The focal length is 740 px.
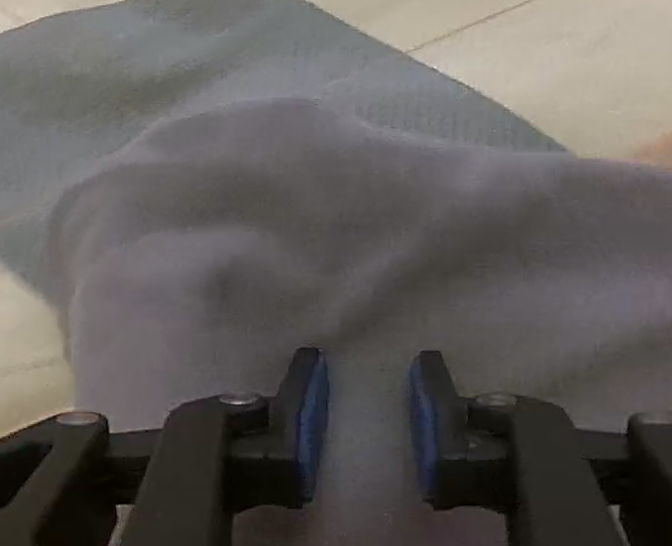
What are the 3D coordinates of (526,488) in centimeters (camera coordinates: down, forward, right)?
(2.4, 7.9, 2.1)

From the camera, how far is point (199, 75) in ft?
0.702

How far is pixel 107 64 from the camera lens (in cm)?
21.3

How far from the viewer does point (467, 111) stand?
0.693 feet

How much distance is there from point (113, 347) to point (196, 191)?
3.7 centimetres

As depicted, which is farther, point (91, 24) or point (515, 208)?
point (91, 24)

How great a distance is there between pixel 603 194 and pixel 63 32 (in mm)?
168

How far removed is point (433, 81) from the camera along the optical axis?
21.5 centimetres

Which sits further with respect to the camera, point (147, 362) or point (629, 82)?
point (629, 82)

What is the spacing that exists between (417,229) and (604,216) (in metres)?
0.046

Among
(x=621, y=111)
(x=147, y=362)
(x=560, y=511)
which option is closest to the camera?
(x=560, y=511)

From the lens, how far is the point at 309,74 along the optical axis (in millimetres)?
216

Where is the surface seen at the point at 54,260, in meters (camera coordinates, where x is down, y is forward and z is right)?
(-0.002, 0.179, -0.072)

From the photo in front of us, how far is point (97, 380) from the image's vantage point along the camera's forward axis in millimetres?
145

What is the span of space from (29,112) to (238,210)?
94mm

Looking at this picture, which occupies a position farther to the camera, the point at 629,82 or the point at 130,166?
the point at 629,82

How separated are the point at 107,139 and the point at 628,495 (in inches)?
6.62

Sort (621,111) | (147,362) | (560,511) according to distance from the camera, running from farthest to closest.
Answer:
(621,111)
(147,362)
(560,511)

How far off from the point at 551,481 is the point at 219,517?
0.121ft

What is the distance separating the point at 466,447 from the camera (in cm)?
10.0

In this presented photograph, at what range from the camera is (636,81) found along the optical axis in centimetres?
22.2

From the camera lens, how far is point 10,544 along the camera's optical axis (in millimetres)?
65

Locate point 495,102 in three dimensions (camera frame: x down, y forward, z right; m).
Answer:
(-0.050, 0.213, 0.047)
